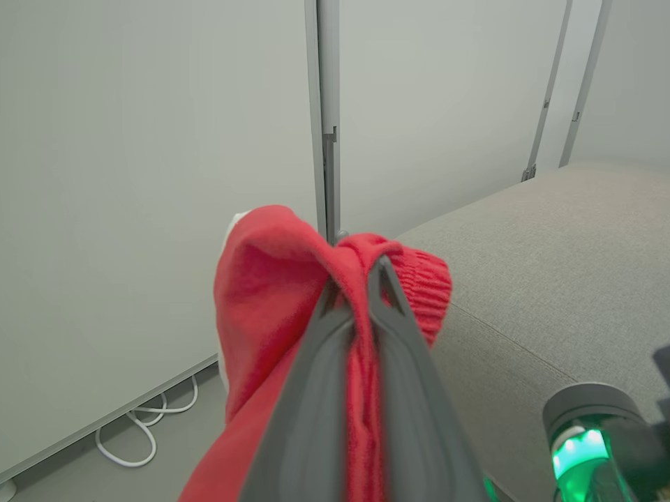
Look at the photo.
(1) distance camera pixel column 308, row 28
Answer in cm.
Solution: 60.7cm
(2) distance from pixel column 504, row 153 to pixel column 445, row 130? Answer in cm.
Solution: 40.3cm
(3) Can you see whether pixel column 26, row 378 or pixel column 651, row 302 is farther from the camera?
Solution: pixel column 26, row 378
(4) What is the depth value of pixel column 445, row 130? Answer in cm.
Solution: 95.1cm
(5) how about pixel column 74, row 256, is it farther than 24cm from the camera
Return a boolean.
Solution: true
